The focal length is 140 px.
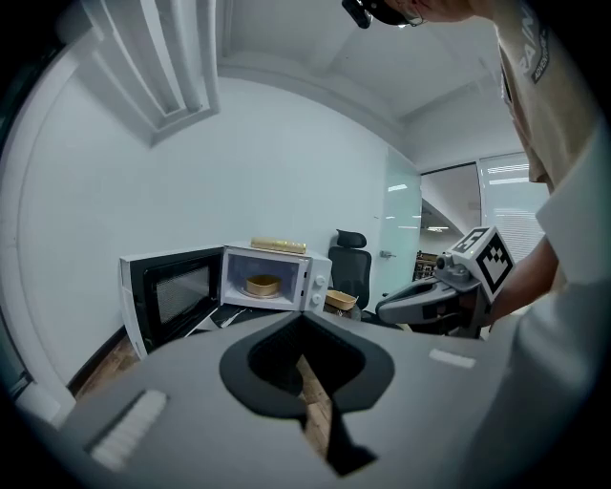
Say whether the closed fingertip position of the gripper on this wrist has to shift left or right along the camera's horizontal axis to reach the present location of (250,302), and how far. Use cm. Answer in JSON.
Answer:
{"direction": "left", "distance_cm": 22.3}

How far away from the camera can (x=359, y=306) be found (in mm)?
1215

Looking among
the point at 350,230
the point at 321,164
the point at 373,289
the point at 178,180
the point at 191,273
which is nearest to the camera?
the point at 191,273

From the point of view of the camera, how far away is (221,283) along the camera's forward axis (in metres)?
0.493

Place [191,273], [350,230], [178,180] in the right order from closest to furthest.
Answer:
[191,273]
[178,180]
[350,230]

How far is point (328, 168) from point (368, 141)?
0.748 metres

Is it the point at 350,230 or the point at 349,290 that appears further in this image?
the point at 350,230

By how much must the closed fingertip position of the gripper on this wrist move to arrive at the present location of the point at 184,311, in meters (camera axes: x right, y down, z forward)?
(-0.334, 0.133, 0.193)

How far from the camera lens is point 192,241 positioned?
0.928m

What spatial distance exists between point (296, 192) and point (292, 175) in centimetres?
15.5

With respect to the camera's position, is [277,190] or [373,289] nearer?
[277,190]

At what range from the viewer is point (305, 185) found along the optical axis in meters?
1.216

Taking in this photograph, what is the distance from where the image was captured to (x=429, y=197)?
2290 millimetres

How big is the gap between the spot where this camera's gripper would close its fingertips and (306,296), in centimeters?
45.8

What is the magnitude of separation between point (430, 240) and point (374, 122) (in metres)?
3.643

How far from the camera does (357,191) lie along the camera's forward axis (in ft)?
4.660

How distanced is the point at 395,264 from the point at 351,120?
6.100 feet

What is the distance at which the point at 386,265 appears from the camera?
1.629 meters

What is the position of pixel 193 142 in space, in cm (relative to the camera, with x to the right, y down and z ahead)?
(-89.6, -81.1, 84.4)

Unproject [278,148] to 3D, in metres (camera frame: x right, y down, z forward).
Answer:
(-0.228, -0.818, 1.101)

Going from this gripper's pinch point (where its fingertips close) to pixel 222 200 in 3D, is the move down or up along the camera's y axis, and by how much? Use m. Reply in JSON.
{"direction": "up", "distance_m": 0.383}

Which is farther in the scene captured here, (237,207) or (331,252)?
(331,252)

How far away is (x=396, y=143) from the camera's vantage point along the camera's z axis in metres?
1.723

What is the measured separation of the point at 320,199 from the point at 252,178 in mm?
611

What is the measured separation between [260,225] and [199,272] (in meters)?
0.783

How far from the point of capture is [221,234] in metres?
1.009

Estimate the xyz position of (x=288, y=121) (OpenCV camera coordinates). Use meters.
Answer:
(-0.149, -1.135, 1.105)
